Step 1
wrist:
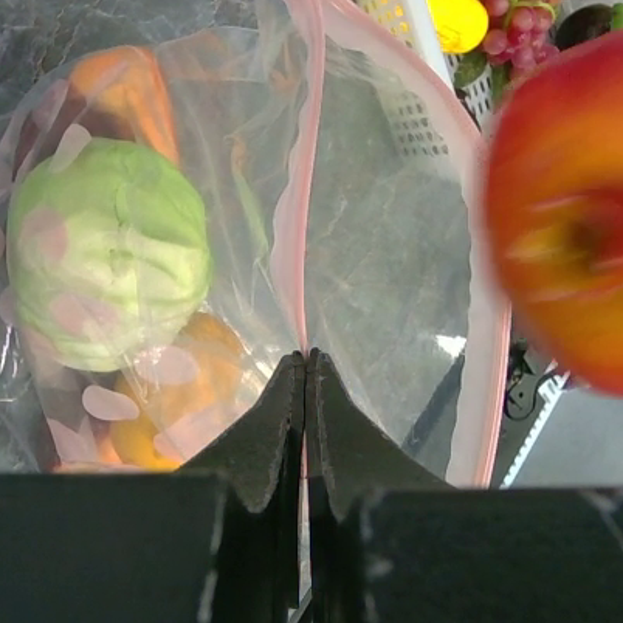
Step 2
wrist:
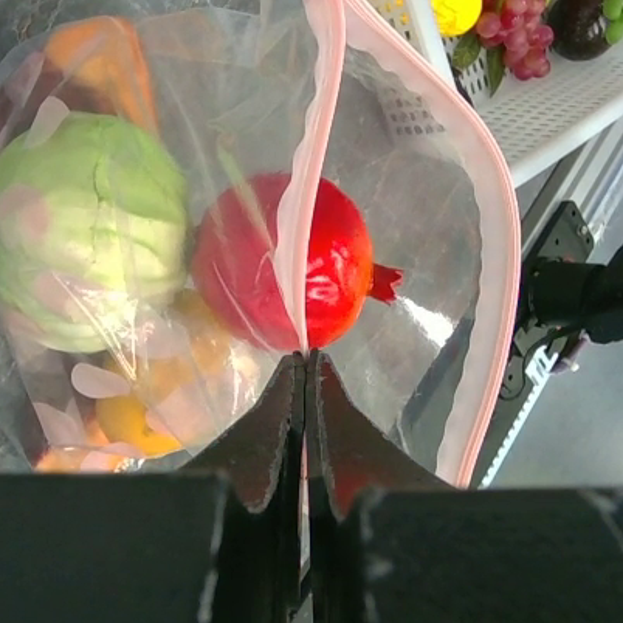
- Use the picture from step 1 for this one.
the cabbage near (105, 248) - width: 8.5 cm
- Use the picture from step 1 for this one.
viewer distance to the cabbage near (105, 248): 22.5 cm
